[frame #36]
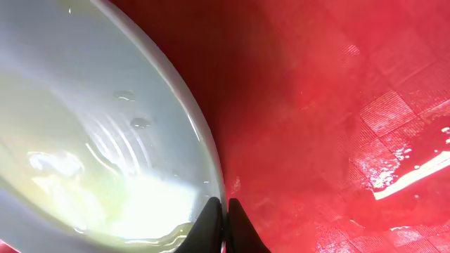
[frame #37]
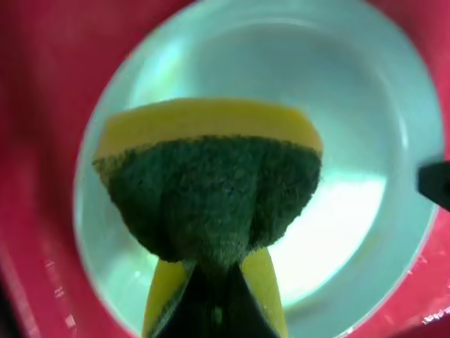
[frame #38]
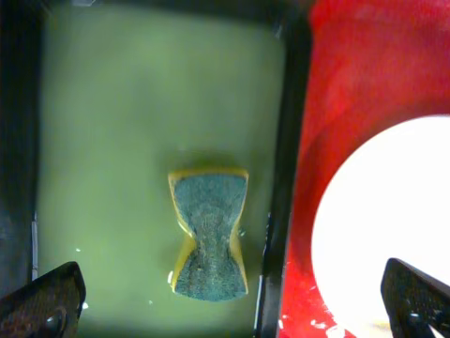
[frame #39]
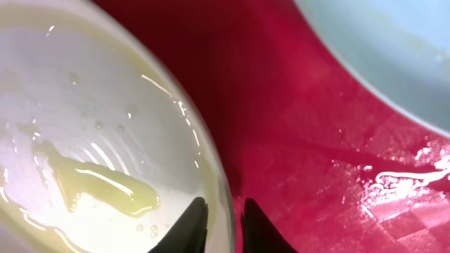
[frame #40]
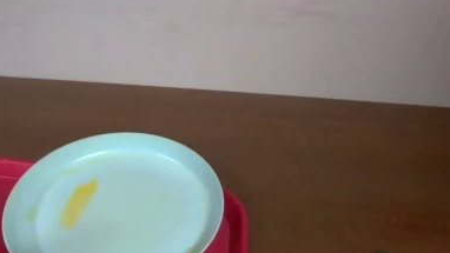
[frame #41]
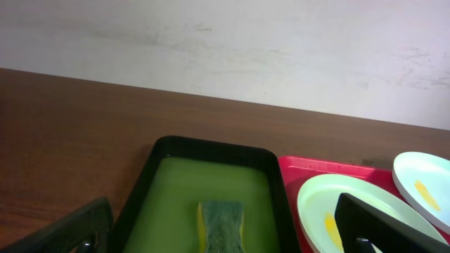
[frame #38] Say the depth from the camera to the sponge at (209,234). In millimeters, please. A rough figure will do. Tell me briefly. 214 millimeters from the camera.
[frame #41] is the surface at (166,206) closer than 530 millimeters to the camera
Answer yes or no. Yes.
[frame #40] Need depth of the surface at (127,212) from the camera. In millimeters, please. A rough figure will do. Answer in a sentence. The surface at (127,212) sits about 339 millimeters away.
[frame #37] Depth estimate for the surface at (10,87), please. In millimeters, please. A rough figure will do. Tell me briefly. 119 millimeters from the camera.
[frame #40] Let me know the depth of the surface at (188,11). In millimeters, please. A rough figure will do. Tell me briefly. Maybe 583 millimeters.
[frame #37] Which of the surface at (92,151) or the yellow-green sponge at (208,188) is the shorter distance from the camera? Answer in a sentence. The yellow-green sponge at (208,188) sits closer.
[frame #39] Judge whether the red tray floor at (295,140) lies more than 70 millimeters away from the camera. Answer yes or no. Yes.
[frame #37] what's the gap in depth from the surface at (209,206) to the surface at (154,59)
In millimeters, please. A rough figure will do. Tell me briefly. About 54 millimeters.
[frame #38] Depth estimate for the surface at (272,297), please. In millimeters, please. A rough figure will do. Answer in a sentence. That's 228 millimeters.
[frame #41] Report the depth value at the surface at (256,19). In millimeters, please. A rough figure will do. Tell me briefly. Roughly 541 millimeters.
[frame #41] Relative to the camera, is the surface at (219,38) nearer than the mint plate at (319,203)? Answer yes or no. No.
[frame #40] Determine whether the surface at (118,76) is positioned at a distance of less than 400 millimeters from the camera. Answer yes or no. No.
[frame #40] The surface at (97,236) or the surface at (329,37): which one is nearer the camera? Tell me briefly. The surface at (97,236), it seems.
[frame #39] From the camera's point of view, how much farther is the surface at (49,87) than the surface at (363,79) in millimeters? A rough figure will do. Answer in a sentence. Depth difference is 23 millimeters.
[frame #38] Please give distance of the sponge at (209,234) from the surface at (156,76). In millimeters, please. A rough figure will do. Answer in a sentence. My estimate is 120 millimeters.
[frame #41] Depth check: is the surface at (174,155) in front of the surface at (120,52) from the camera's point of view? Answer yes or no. Yes.
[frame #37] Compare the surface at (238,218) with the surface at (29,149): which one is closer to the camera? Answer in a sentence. The nearer one is the surface at (238,218).
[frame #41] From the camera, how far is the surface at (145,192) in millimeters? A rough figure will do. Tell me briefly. Close to 295 millimeters.
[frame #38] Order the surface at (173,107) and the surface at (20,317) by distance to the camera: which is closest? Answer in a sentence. The surface at (20,317) is in front.
